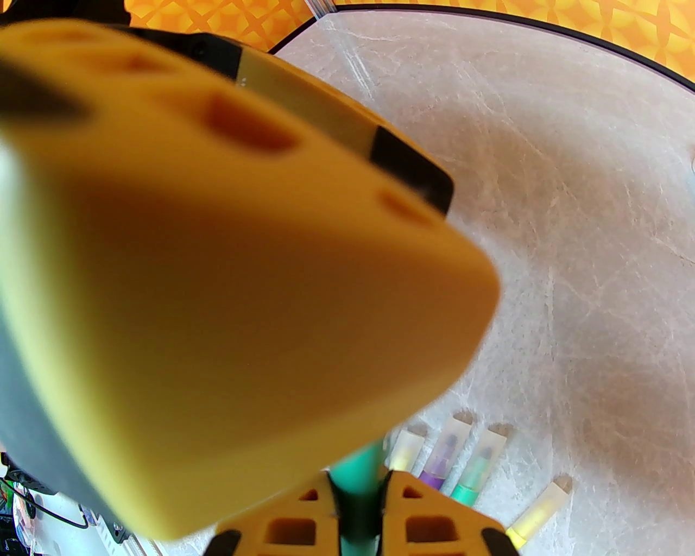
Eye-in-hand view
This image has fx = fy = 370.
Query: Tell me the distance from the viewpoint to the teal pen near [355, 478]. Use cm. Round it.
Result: 7 cm
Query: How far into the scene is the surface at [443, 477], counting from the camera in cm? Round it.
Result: 19 cm
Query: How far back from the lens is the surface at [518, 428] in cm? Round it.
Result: 19 cm
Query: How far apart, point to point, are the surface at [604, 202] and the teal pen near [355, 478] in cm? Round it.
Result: 25 cm
